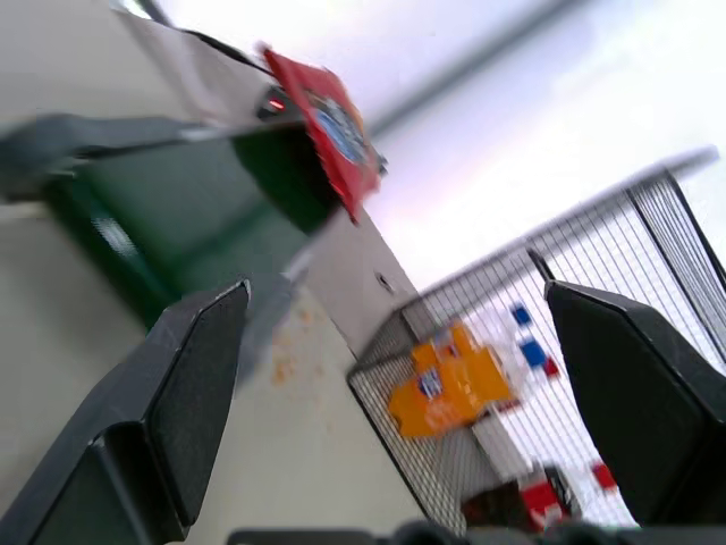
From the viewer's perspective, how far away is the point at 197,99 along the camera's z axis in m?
0.427

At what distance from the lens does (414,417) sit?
43.0cm

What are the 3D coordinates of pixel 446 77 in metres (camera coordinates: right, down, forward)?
(0.165, -0.385, 0.873)

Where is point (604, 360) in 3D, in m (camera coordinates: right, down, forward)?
(0.045, 0.016, 0.082)

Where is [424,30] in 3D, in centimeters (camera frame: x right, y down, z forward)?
(12.1, -47.0, 85.5)

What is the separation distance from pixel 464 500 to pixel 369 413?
0.603 ft

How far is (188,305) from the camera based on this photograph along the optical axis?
82 mm

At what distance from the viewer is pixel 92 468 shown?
5.4cm

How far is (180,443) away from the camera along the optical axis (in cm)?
6.6

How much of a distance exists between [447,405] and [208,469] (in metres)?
0.372

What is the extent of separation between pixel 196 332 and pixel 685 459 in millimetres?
76

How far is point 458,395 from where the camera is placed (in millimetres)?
419

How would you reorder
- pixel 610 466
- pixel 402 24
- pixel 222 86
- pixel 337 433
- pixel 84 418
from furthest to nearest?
pixel 402 24 > pixel 222 86 > pixel 337 433 > pixel 610 466 > pixel 84 418

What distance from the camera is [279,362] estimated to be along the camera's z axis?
32.9cm

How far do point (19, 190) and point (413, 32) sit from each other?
865mm

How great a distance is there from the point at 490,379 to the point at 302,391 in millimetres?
183

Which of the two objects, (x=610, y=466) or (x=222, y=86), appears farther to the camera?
(x=222, y=86)

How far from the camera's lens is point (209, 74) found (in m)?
0.482

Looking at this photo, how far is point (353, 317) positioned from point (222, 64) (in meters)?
0.342

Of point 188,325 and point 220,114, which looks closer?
point 188,325

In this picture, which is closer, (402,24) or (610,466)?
(610,466)

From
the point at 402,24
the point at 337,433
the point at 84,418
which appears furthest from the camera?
the point at 402,24

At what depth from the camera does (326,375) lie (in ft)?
1.237
